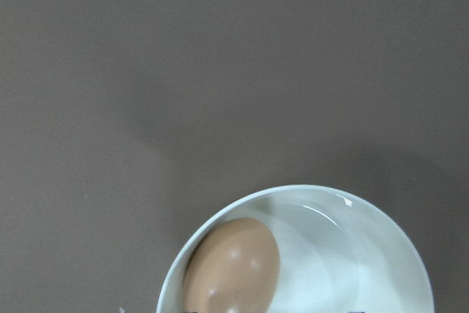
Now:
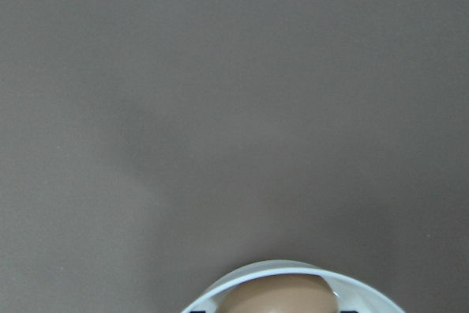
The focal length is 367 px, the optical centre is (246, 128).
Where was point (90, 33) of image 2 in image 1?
out of view
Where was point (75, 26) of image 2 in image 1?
out of view
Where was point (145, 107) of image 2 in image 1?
[163, 53]
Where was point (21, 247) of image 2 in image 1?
[48, 174]
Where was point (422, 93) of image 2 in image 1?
[411, 50]
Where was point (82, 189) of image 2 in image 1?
[105, 124]
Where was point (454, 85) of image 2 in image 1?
[440, 44]
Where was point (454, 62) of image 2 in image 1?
[441, 23]
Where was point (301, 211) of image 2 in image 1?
[300, 151]
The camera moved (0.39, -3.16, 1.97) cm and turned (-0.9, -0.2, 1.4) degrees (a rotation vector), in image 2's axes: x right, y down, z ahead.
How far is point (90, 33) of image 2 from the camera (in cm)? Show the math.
Match in image 1: out of view, so can't triangulate
Depth: about 17.0 cm
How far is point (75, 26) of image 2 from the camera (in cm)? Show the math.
Match in image 1: out of view, so can't triangulate
Depth: about 17.0 cm
